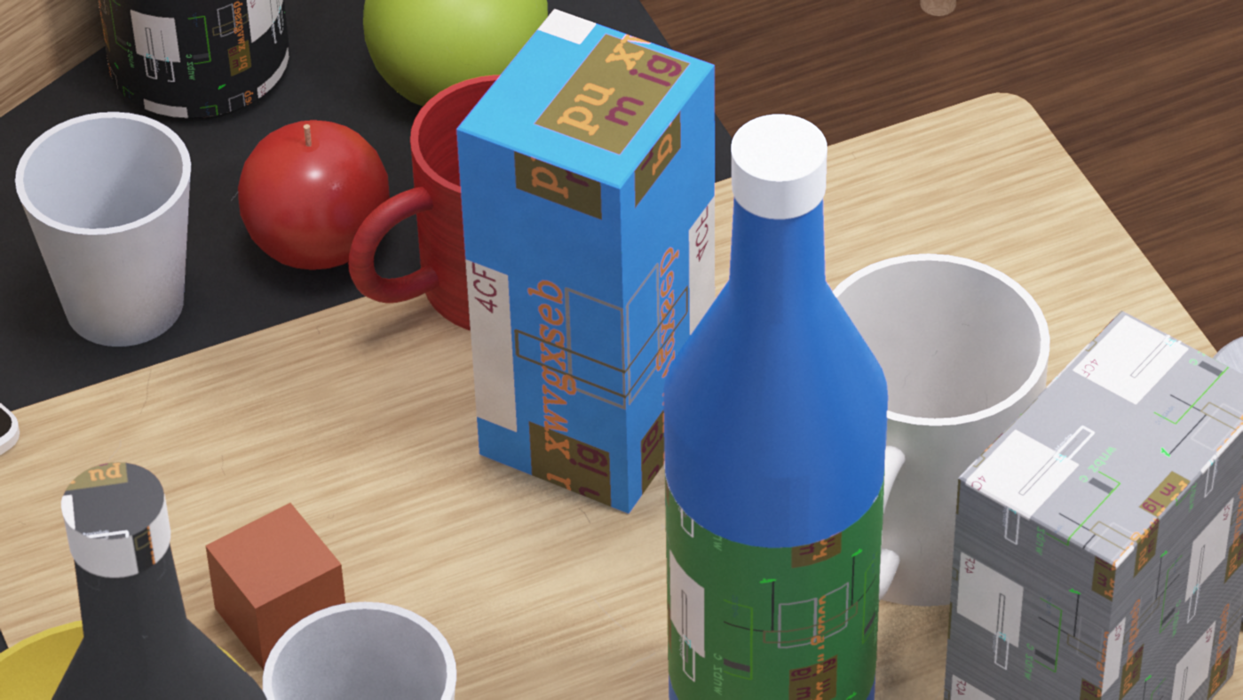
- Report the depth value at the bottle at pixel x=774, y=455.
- 1.28 metres
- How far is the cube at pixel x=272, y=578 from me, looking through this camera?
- 1.45 metres
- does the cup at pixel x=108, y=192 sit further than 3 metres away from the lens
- nope
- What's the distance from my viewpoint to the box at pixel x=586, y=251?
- 1.42 metres
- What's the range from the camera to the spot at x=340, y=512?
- 1.53 metres
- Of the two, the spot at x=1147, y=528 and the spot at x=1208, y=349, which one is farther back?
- the spot at x=1208, y=349
